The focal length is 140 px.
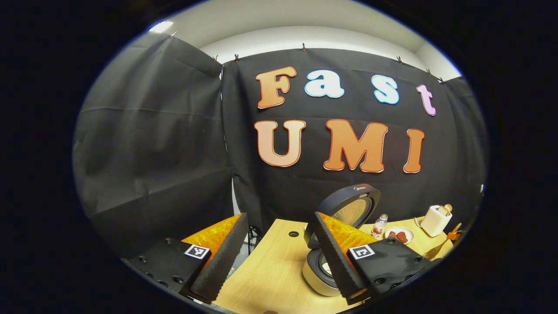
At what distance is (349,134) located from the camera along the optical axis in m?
0.676

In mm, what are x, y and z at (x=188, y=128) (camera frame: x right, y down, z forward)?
(-488, -185, 622)

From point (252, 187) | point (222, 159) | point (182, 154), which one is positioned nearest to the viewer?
point (182, 154)

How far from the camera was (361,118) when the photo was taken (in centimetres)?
65.0

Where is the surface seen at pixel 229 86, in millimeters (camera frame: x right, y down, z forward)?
(-386, -637, 893)

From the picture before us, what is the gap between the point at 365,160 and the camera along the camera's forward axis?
0.667 metres

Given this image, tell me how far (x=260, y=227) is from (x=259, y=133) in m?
0.896

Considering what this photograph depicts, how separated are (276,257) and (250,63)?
1.402 metres

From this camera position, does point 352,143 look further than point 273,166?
No

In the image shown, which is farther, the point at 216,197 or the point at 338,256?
the point at 216,197

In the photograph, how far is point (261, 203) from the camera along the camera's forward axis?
3.450 feet

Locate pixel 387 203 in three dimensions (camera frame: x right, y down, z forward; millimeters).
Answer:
(683, 316, 635)

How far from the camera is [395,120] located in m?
0.576

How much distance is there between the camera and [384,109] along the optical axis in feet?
1.943

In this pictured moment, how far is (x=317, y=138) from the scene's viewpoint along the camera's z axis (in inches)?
29.26

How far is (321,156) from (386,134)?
42.5 cm

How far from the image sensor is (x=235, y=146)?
939 mm

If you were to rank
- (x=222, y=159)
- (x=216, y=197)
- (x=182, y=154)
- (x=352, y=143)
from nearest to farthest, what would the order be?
(x=182, y=154)
(x=352, y=143)
(x=216, y=197)
(x=222, y=159)

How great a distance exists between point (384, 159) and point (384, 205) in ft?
1.093

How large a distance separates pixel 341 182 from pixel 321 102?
21.22 inches

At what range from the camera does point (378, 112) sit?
61.1 cm

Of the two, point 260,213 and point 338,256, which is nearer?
point 338,256

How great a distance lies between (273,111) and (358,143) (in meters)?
0.545
